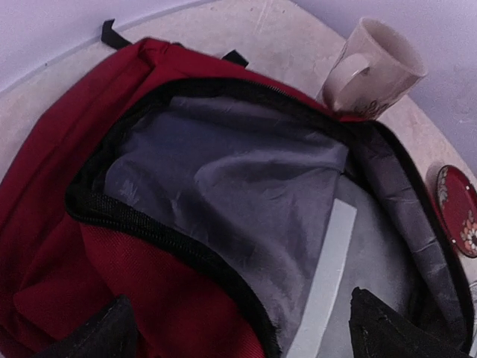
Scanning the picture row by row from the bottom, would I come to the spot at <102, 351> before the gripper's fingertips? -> Yep.
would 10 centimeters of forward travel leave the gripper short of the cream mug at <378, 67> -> yep
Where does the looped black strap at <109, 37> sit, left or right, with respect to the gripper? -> Going by the photo, left.
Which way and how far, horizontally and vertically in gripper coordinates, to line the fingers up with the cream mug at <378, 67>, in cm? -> Shift 13.1 centimeters right and 9.0 centimeters up.
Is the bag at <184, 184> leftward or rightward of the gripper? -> Left, that's it.
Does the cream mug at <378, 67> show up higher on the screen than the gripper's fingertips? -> Yep.
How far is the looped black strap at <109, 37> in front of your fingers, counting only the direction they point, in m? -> 0.306 meters along the approach axis.
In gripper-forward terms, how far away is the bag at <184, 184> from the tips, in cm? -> 5.9 centimeters in the pointing direction.
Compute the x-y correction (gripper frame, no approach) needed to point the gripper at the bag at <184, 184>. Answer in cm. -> It's 3.0 centimeters left and 2.5 centimeters up in the gripper's frame.
